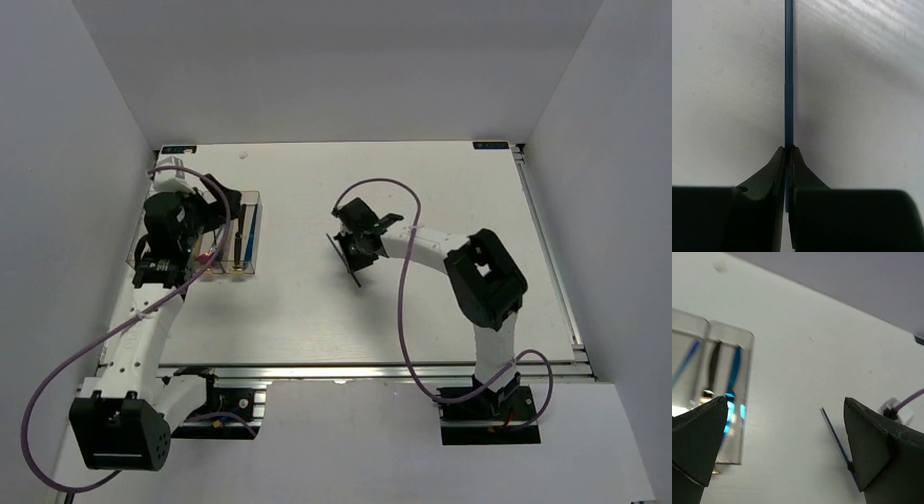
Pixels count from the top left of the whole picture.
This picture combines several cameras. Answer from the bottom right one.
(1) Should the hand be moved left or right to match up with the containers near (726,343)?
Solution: Left.
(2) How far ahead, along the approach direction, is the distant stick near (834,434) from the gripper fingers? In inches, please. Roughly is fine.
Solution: 5 in.
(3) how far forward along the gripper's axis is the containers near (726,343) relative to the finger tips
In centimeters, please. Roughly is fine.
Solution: 23 cm.
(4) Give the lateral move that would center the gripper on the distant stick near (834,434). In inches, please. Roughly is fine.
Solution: 4 in to the right.
